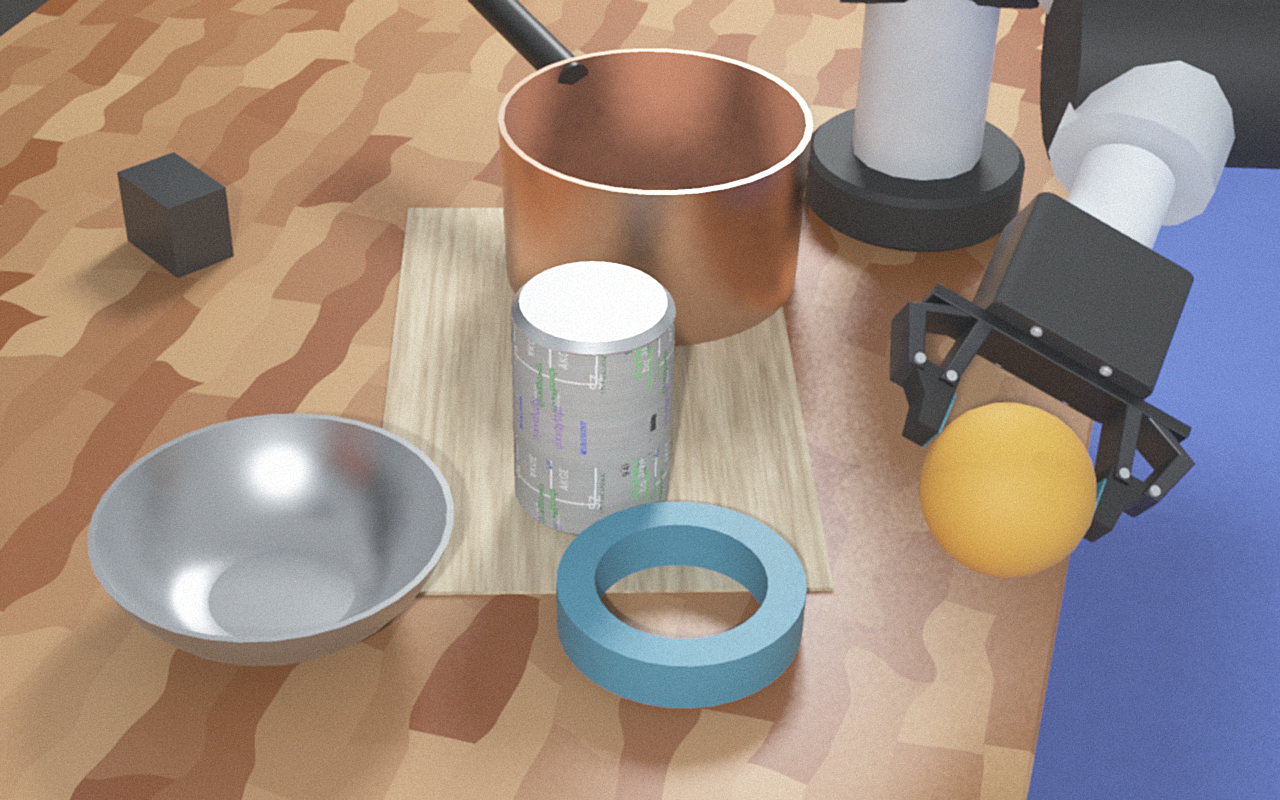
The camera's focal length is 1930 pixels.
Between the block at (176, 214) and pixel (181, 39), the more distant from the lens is pixel (181, 39).
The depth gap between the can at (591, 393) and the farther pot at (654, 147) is 29.6 cm.
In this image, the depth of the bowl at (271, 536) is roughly 89.1 cm.
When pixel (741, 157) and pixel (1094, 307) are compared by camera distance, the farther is pixel (741, 157).
